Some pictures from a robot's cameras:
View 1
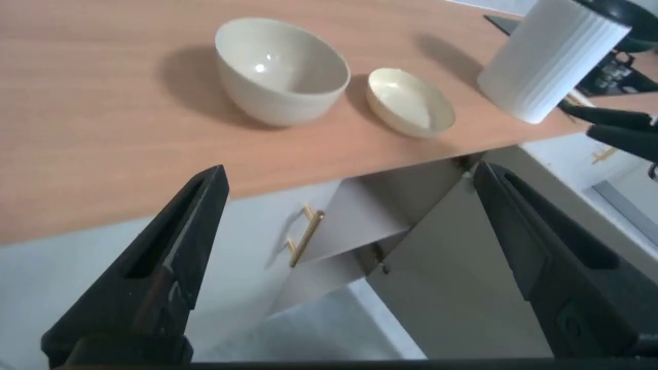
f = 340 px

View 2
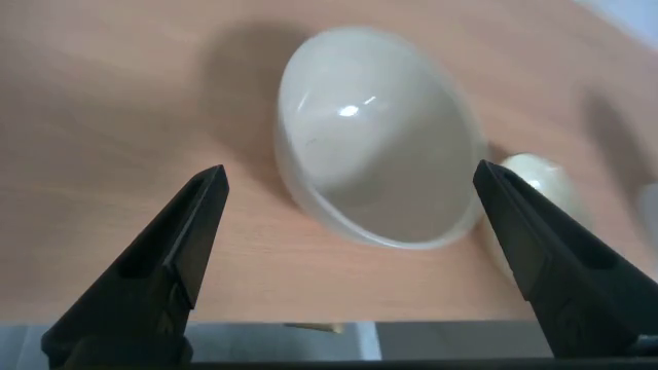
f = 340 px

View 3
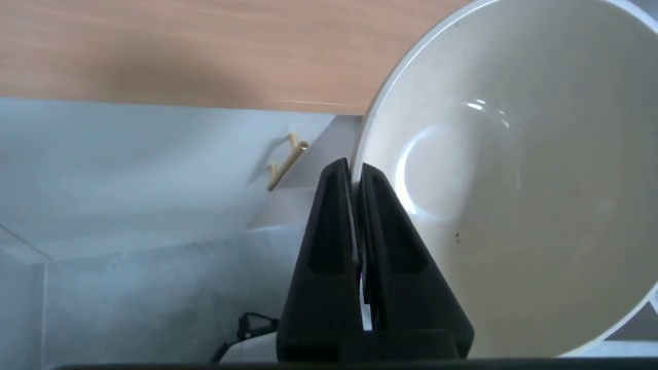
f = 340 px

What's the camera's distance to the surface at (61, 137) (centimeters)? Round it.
30 centimetres from the camera.
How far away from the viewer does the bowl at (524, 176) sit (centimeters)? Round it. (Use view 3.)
Roughly 17 centimetres from the viewpoint.
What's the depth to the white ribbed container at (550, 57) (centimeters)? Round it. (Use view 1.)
54 centimetres, roughly.
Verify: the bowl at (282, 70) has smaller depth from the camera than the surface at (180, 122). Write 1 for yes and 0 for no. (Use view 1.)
0
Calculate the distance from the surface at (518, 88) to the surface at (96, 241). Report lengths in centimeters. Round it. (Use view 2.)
Estimated: 48 centimetres.
